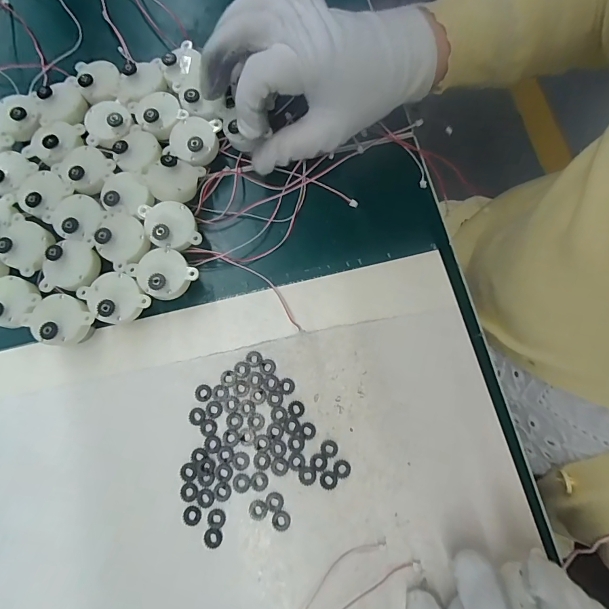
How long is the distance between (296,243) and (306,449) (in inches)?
5.38

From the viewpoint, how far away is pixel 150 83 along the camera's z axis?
10.75 inches

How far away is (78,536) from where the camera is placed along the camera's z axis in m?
0.228

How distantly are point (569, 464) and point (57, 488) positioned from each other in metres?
0.305

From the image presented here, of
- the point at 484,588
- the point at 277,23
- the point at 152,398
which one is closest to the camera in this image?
the point at 484,588

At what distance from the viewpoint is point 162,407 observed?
248 mm

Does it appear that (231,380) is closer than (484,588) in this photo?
No

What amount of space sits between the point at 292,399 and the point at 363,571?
10.2cm

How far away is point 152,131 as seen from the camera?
265mm

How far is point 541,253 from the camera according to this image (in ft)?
0.727

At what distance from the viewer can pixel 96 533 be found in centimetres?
22.9

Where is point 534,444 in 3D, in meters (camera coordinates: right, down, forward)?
(0.150, 0.091, 0.258)

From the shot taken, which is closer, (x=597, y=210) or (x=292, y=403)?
(x=597, y=210)

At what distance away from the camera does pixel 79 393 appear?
250 millimetres

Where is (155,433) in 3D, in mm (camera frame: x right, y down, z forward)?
(-94, 81, 244)

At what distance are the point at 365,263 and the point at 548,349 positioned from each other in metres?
0.120

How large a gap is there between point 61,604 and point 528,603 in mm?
247

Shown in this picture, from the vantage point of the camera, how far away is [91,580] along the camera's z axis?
226 millimetres

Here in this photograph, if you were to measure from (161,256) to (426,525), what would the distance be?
22.8 centimetres

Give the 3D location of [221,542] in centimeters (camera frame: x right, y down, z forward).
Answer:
(-4.9, 13.8, 23.0)

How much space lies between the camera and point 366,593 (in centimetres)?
22.2

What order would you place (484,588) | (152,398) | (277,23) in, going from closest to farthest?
(484,588)
(277,23)
(152,398)
